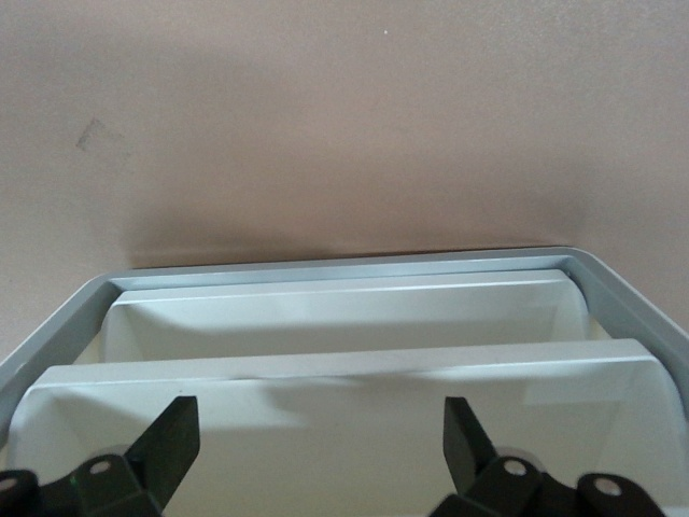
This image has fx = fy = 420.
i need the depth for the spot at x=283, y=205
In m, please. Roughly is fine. 0.23 m.
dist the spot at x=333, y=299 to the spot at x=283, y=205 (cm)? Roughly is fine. Best guess: 6 cm.
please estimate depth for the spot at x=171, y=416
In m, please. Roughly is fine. It's roughly 0.13 m from the lens.
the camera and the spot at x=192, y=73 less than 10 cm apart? no
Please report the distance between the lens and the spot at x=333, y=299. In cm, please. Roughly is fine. Looks like 22 cm.
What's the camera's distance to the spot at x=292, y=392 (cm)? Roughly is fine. 16 cm or so.
